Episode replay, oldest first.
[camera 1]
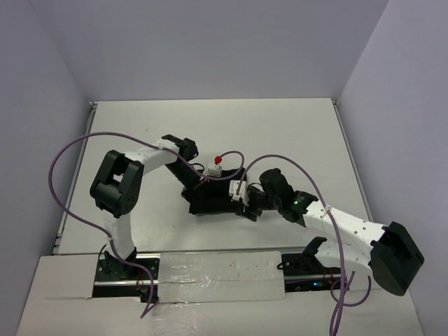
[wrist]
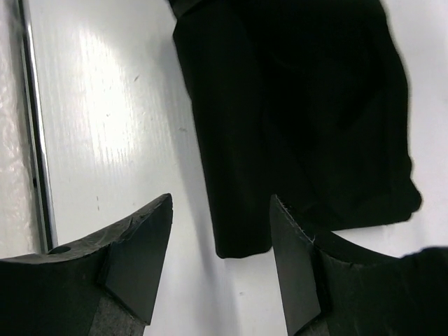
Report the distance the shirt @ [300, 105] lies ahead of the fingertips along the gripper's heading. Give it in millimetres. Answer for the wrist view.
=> around 118 mm
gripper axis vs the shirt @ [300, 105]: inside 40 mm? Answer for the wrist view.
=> no
